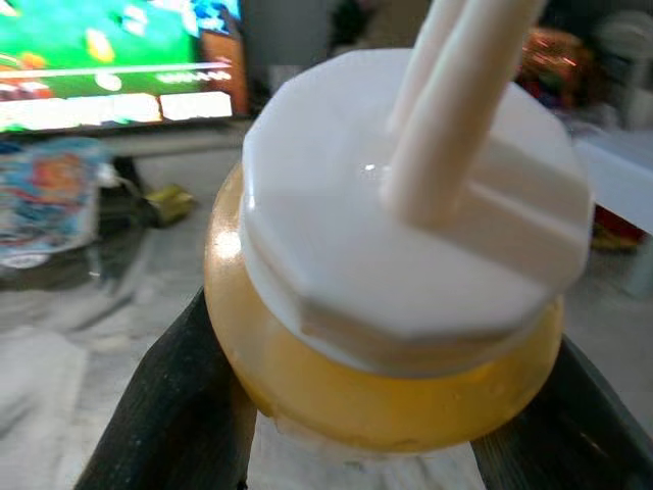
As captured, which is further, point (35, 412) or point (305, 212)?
point (35, 412)

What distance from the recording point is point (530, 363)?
0.060m

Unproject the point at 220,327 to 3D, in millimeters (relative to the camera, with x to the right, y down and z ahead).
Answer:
(-15, 13, 60)

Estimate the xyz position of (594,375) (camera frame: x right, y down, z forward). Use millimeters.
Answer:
(40, 21, 63)

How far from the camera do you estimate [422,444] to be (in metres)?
0.057

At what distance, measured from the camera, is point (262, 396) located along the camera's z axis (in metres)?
0.058

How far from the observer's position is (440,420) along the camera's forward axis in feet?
0.188

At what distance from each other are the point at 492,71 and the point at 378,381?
0.142 feet

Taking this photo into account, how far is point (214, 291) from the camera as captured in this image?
0.062m

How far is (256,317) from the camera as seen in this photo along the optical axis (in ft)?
0.191

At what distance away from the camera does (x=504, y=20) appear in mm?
48

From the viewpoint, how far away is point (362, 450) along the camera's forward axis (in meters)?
0.058

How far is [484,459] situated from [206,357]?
50mm

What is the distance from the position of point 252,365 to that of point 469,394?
0.101ft

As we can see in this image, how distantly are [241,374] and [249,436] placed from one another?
0.015 meters

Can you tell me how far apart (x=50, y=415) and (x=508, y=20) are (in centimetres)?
120.2

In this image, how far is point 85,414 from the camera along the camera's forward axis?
96.0 centimetres

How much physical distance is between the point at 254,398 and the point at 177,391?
0.011m

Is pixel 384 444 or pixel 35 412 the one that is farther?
pixel 35 412

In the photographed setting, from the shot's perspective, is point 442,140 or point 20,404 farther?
point 20,404

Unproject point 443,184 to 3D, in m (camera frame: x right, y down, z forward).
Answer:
(0.016, -0.008, 0.059)
